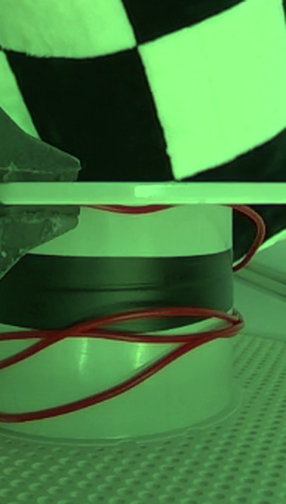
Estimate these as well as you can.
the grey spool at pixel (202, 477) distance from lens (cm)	16.2
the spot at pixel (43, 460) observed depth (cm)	16.9
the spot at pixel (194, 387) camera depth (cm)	18.9
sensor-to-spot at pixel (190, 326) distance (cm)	18.3
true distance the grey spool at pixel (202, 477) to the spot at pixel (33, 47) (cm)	47.0
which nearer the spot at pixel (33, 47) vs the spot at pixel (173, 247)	spot at pixel (173, 247)
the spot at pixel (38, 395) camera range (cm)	17.7
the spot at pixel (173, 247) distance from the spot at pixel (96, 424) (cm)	5.2
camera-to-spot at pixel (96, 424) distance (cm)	17.8
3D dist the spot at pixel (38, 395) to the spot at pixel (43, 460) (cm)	1.7
